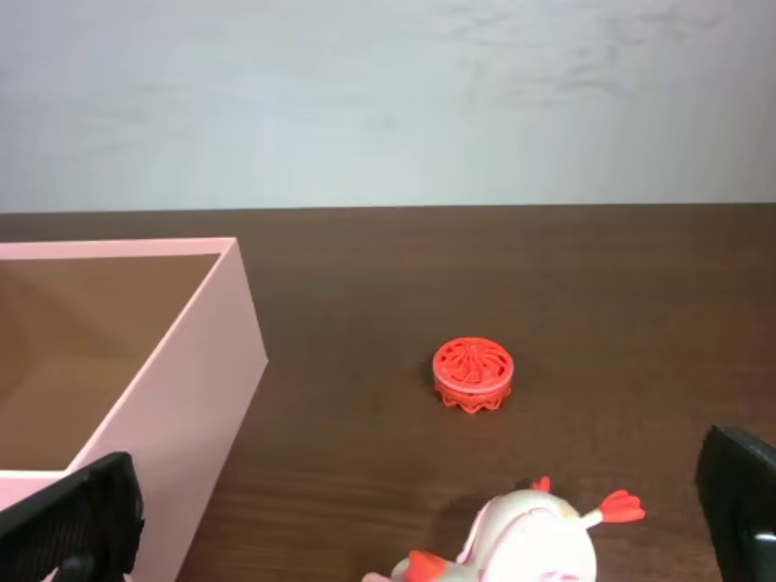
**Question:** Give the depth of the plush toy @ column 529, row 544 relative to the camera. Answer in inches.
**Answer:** 8.3

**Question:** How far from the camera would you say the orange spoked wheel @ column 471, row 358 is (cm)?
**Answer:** 34.8

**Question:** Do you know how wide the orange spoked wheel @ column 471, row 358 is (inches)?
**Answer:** 1.9

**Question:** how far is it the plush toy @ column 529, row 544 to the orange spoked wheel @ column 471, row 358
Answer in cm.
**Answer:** 14.9

